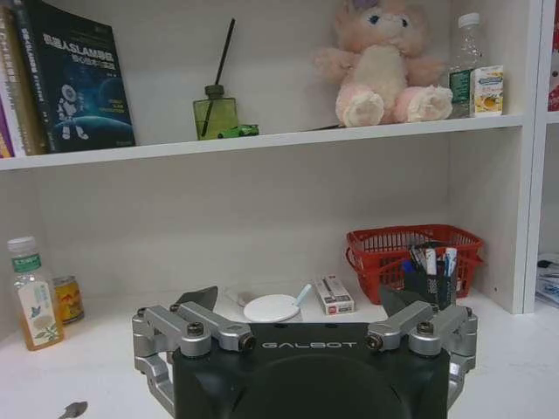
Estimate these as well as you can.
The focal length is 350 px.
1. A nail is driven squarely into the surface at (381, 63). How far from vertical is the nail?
60°
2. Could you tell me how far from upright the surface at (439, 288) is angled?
3°
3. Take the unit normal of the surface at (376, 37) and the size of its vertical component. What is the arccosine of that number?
88°
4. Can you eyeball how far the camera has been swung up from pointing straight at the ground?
80°
